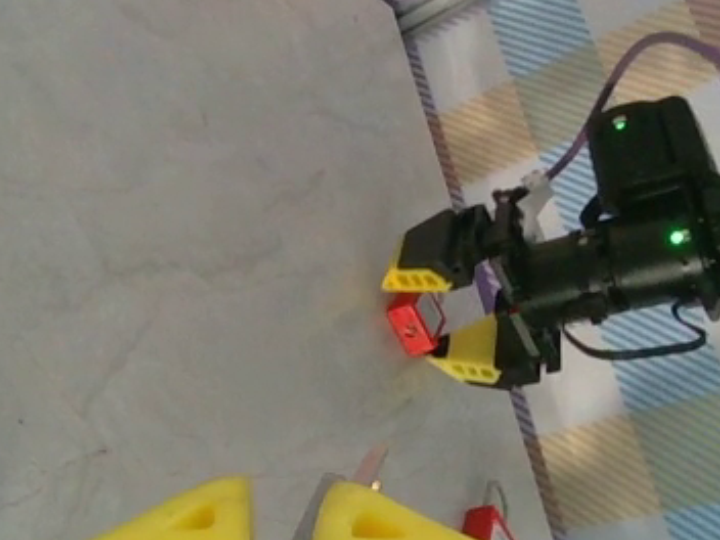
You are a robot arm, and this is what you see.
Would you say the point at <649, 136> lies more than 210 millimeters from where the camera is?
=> yes
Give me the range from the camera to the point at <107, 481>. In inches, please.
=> The z-distance from the camera to the point at <107, 481> is 12.4 inches.
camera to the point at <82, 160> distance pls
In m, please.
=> The point at <82, 160> appears at a camera distance of 0.363 meters.
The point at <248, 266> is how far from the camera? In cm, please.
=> The point at <248, 266> lies at roughly 45.1 centimeters from the camera.
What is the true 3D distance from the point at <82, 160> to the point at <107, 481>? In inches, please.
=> The segment joining the point at <82, 160> and the point at <107, 481> has a length of 5.8 inches.
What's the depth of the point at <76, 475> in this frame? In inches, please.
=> From the viewpoint of this photo, the point at <76, 475> is 12.0 inches away.
